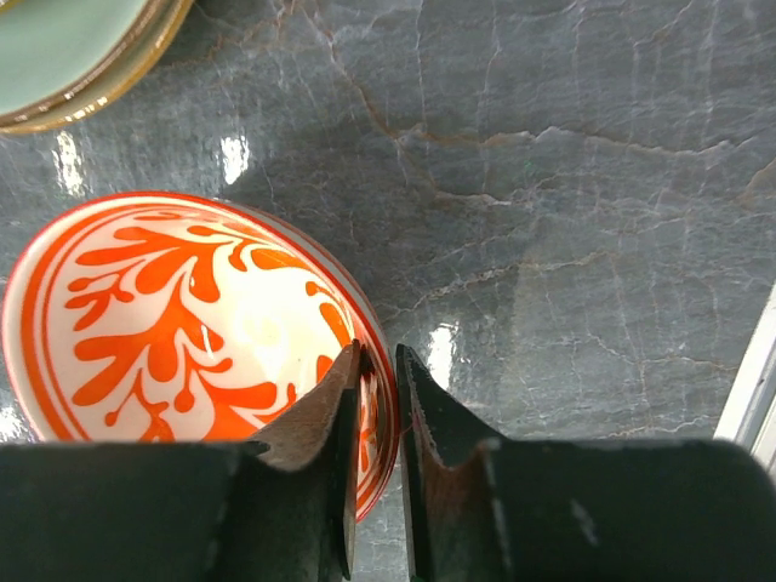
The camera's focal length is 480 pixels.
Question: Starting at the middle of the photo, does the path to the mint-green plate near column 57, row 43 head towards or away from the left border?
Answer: Towards

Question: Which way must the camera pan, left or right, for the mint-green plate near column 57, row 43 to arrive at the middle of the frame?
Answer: Left

